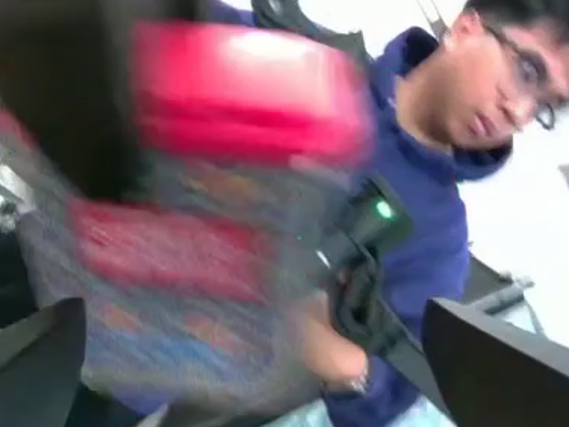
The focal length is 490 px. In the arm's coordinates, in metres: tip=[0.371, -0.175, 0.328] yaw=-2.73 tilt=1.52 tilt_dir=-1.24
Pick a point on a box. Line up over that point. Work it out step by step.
Box: at (177, 258)
Where the gripper would land: (251, 320)
Error right in the picture ≈ -0.023 m
Error up in the picture ≈ -0.002 m
Picture right, in the arm's axes = (cos(yaw), sin(yaw)) = (cos(-2.73), sin(-2.73)) = (-0.916, -0.400)
Picture up, in the arm's axes = (-sin(yaw), cos(yaw)) = (0.400, -0.916)
Move = error right * picture right + error up * picture up = -0.023 * (-0.916, -0.400) + (-0.002) * (0.400, -0.916) = (0.020, 0.011) m
Target = tip + move = (0.371, -0.175) + (0.020, 0.011) = (0.391, -0.164) m
Length of the move = sqrt(0.020^2 + 0.011^2) = 0.023 m
Already lined up (within 0.02 m)? 0.023 >= 0.02, so no
